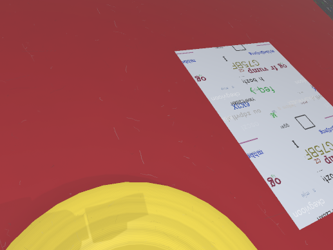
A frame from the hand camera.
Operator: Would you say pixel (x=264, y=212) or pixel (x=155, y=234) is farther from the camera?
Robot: pixel (x=264, y=212)
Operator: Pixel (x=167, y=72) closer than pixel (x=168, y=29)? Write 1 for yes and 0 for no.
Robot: 1
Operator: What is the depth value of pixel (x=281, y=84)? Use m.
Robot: 0.451 metres
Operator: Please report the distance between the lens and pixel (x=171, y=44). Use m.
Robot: 0.442 metres
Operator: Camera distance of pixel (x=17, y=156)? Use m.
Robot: 0.256 metres
